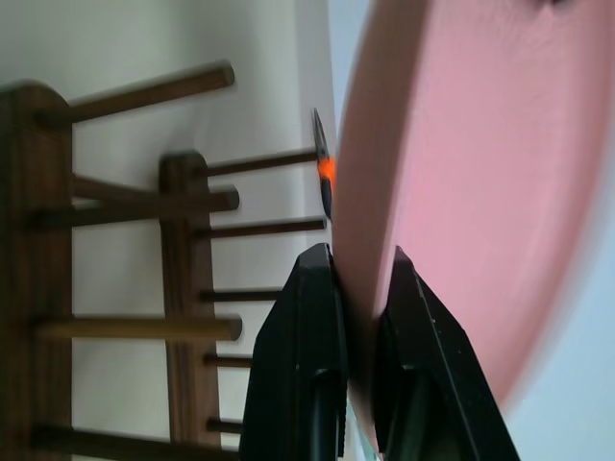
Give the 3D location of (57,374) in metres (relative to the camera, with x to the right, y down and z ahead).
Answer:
(-0.088, 0.052, 0.135)

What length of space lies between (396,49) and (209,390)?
0.216 meters

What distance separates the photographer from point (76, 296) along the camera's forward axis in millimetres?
159

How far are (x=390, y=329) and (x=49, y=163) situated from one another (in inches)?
5.45

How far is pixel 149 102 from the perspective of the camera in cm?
12.7

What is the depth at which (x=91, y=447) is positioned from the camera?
4.94 inches

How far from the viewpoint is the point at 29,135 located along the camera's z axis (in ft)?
0.436

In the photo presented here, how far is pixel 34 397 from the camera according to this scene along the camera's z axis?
127 mm

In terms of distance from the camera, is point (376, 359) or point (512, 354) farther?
point (512, 354)

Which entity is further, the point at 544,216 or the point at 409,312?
the point at 544,216

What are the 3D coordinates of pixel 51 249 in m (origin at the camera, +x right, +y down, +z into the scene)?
(-0.092, 0.007, 0.137)

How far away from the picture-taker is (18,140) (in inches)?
5.10

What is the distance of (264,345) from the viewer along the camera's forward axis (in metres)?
0.063

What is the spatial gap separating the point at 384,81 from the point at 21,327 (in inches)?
5.43

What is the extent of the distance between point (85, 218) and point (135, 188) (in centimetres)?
7.5

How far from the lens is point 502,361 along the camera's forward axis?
0.186 meters

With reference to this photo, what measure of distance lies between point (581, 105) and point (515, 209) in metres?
0.059

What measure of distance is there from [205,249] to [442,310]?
0.620 ft

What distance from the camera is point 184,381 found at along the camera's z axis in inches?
8.26

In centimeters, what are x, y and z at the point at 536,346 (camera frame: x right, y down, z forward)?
(12.5, 6.2, 20.1)
